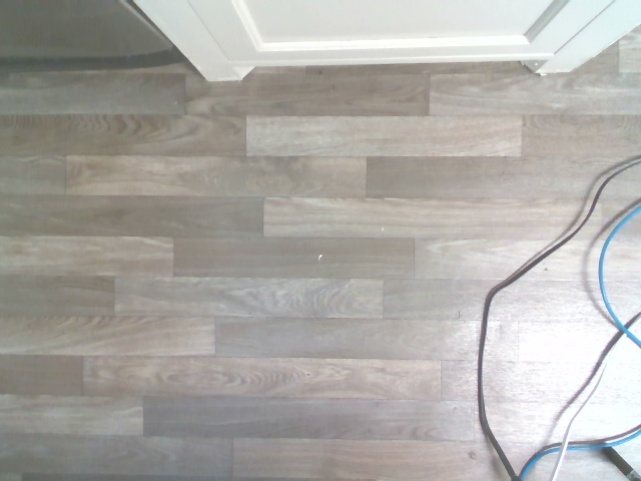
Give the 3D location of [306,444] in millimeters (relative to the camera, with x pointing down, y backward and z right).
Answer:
(345, -1007, -24)

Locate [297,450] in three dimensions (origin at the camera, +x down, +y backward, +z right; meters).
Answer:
(0.355, -1.008, -0.039)

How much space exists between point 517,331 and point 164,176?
0.628 meters

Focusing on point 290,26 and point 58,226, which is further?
point 58,226

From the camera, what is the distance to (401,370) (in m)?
0.996

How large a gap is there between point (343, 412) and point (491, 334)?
0.273 meters

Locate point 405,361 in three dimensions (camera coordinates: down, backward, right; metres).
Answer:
(0.206, -0.995, 0.137)

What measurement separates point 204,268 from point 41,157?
32.6 centimetres

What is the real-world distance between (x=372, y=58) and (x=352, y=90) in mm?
110

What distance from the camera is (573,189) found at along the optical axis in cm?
97.6

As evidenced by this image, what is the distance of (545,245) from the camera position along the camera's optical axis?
3.216 ft

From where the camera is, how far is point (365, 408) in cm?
100.0

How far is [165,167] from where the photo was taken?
1006 mm

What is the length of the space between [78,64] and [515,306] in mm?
788

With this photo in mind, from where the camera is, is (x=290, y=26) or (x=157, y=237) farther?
(x=157, y=237)

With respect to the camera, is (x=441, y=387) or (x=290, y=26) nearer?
(x=290, y=26)

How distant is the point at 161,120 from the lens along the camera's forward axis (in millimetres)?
1003

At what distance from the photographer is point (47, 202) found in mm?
1019

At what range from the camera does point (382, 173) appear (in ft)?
3.245

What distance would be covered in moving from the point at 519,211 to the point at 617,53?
0.950ft

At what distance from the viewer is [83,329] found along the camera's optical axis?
3.354 ft
